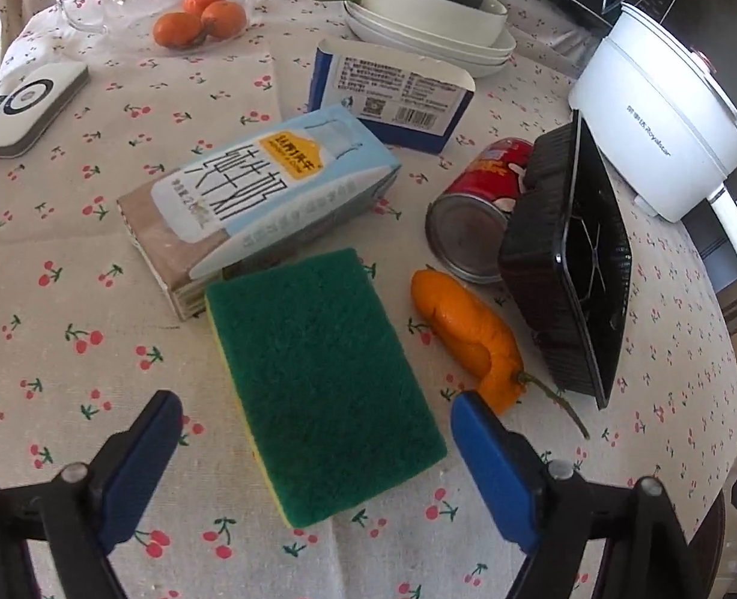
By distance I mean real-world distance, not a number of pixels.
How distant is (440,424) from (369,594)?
0.080 metres

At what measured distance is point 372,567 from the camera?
11.9cm

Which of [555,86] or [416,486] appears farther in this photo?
[555,86]

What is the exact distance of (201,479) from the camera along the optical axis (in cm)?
11.5

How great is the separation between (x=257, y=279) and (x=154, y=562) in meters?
0.116

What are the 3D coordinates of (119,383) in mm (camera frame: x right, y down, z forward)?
(-97, 34, 119)

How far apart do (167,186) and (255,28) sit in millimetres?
239

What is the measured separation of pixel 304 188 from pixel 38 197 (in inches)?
5.94

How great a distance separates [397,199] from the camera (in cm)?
20.3

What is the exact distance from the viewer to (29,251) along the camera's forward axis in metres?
0.122

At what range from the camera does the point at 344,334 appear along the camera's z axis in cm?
12.5

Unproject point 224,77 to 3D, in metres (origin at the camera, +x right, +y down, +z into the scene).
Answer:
(-0.096, -0.157, 0.211)

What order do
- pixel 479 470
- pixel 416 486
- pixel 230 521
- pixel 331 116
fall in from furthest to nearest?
pixel 331 116 → pixel 416 486 → pixel 230 521 → pixel 479 470

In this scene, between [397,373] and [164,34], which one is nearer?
[397,373]

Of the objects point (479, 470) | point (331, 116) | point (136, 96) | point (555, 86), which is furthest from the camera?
point (555, 86)

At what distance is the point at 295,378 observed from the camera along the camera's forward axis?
0.114m

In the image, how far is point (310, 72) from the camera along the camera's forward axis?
23.8 cm

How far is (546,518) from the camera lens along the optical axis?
2.44 inches

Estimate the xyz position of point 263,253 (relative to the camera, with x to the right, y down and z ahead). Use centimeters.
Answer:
(-4.0, -1.8, 13.6)

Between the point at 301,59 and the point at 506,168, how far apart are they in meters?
0.185

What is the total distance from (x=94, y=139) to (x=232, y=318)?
161 millimetres

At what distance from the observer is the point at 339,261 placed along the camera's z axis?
13.7 centimetres

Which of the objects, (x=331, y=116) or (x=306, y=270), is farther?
(x=331, y=116)
